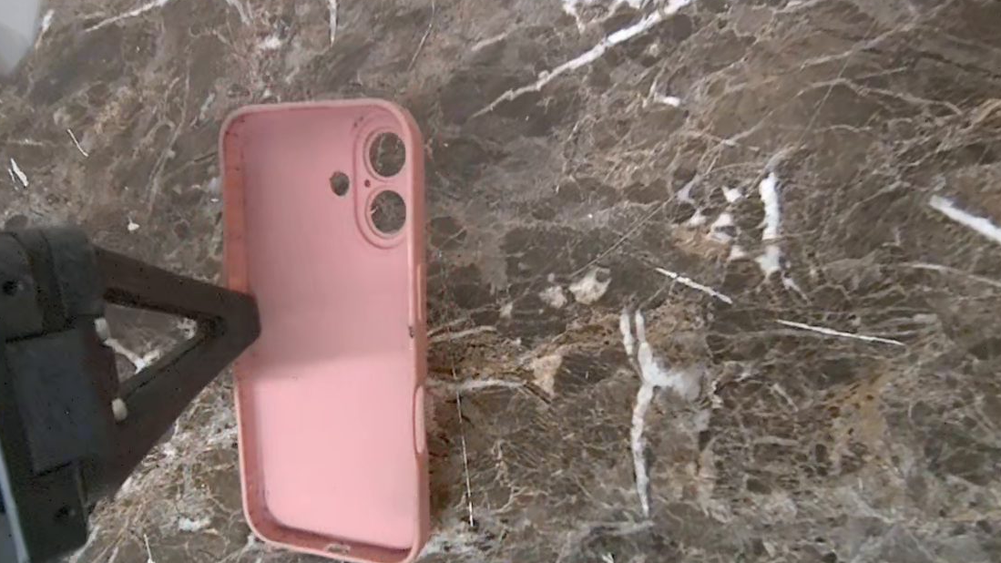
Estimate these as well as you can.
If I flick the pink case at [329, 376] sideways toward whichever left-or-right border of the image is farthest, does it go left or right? right
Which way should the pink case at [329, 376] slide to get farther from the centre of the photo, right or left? left
